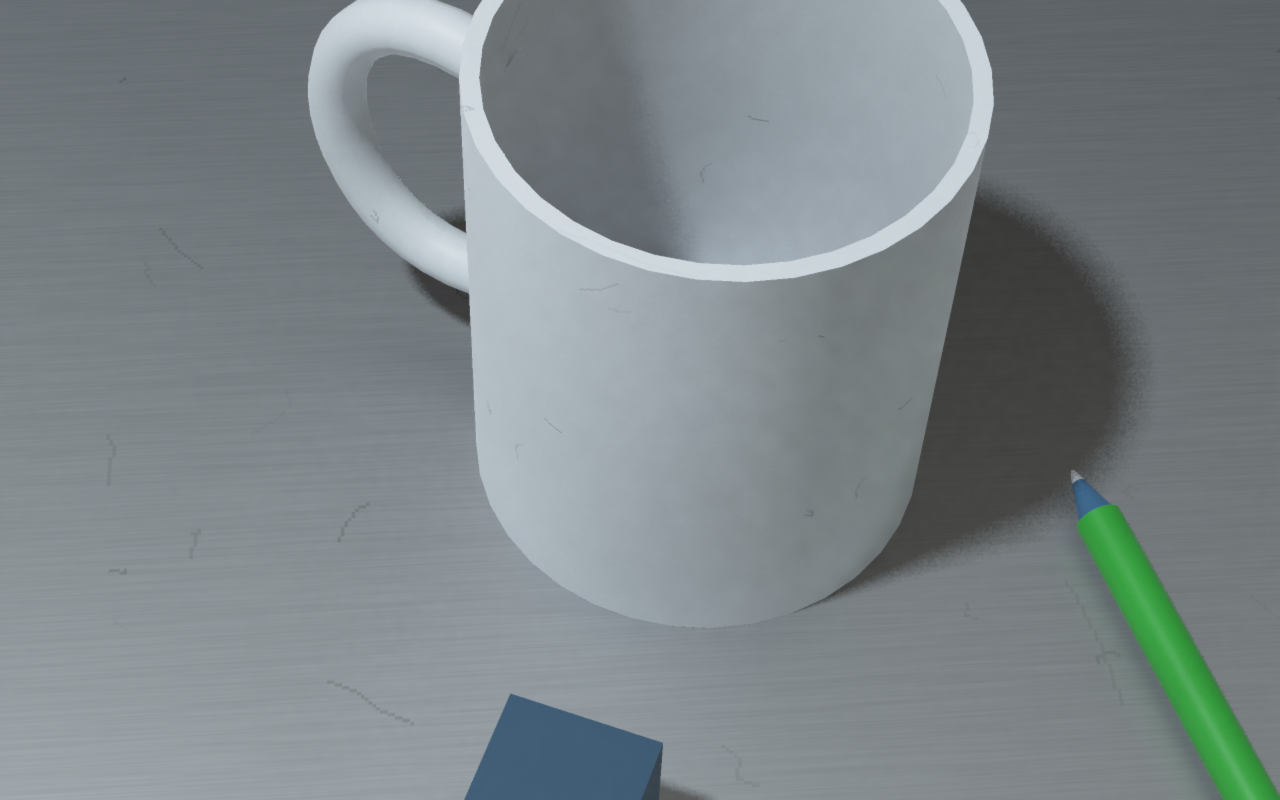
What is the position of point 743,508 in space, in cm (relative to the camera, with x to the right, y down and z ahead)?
(1.7, 1.7, 38.6)

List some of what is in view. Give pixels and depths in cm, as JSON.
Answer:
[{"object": "mug", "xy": [672, 369], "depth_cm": 35.6}]

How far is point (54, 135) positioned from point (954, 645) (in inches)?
8.06

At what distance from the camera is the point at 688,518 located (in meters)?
0.39

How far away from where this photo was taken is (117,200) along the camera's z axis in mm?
468

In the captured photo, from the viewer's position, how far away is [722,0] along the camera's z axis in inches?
15.79

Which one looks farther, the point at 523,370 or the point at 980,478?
the point at 980,478

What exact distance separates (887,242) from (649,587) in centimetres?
9.0

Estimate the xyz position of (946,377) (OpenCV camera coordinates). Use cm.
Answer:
(5.7, -0.4, 44.8)

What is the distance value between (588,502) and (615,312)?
0.172 ft

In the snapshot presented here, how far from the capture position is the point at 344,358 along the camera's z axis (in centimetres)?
44.7

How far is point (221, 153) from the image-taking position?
1.562 feet

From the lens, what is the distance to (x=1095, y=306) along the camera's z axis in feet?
1.51

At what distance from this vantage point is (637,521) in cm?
39.1

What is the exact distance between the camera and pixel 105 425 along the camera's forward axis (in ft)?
1.43

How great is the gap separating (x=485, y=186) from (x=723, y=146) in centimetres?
8.5

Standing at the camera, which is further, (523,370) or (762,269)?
(523,370)

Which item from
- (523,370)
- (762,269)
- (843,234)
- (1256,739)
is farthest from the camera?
(843,234)
